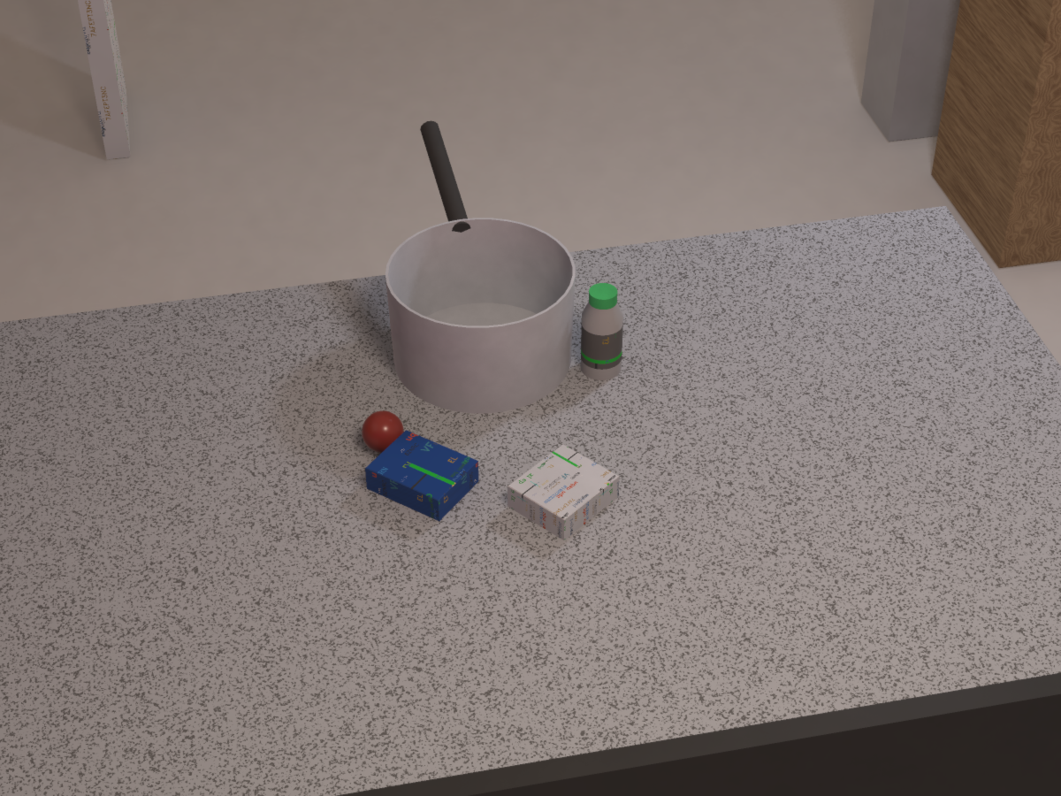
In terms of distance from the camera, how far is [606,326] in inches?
72.27

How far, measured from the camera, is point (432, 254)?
1922 millimetres

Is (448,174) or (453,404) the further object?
(448,174)

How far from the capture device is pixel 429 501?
1701mm

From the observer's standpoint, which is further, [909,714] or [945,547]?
[945,547]

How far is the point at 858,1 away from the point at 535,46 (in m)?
0.757

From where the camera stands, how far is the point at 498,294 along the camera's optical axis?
1.975 meters

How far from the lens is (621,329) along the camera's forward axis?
185.2cm

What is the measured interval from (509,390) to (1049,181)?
1.554m

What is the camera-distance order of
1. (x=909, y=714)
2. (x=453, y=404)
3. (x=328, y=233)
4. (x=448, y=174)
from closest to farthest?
(x=909, y=714)
(x=453, y=404)
(x=448, y=174)
(x=328, y=233)

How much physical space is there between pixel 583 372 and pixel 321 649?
0.469 metres

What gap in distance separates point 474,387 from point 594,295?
0.519 ft

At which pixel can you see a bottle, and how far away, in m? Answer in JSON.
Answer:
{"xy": [601, 333], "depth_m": 1.841}

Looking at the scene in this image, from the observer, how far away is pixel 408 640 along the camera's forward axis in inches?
62.60

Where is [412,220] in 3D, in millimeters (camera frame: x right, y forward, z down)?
(-219, 3251, -330)

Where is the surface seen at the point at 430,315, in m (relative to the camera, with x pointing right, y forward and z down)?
(-0.113, 1.965, -0.093)

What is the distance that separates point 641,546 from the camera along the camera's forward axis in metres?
1.684

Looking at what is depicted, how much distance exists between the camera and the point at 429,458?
68.48 inches
